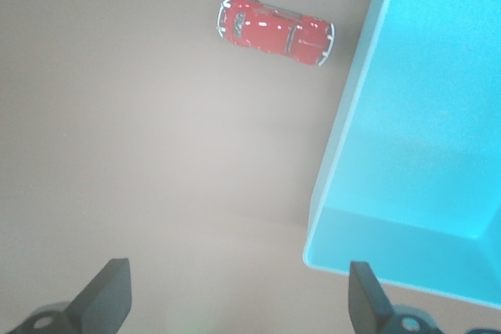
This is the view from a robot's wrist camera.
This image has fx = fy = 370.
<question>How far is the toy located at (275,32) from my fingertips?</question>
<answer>0.245 m</answer>
